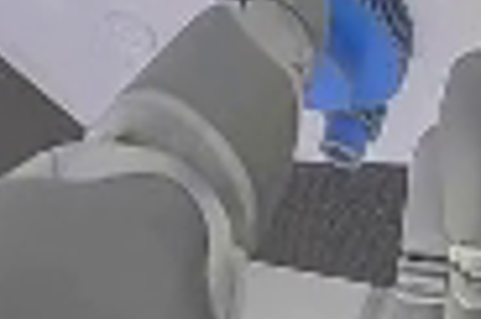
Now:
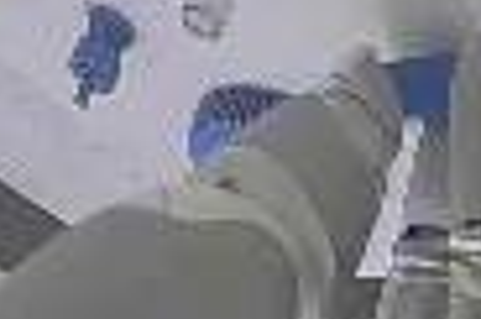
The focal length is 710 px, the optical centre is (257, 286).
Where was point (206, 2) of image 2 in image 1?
out of view
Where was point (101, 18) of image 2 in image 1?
out of view
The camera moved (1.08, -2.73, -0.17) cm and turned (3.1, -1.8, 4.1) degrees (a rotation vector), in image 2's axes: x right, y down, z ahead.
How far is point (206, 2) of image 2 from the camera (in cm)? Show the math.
Match in image 1: out of view, so can't triangulate
Depth by eye ~ 13.4 cm
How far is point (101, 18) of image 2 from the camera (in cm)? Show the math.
Match in image 1: out of view, so can't triangulate
Depth by eye ~ 17.9 cm
